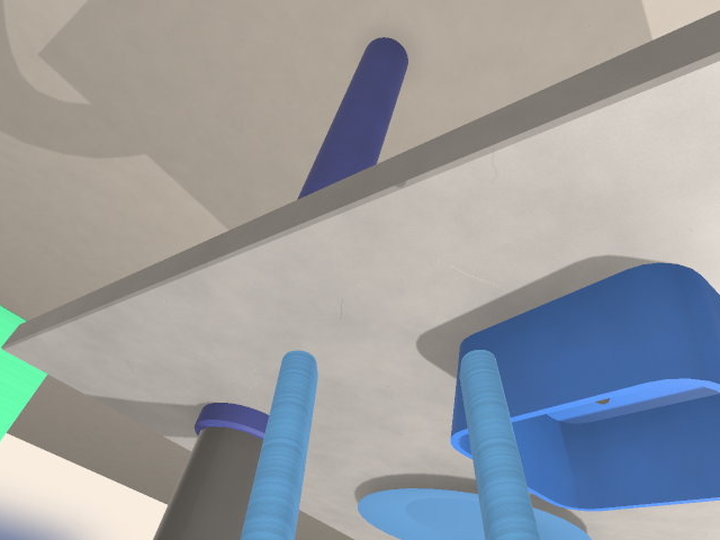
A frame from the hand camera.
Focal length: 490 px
How far apart, point to point, are the plate at [446, 516] and the bin at [649, 426]?
Answer:
About 34 cm
closest to cam between the bin at [649, 426] and the plate at [446, 516]?
Answer:
The bin
What's farther from the viewpoint: point [116, 149] or point [356, 271]?
Answer:
Point [116, 149]
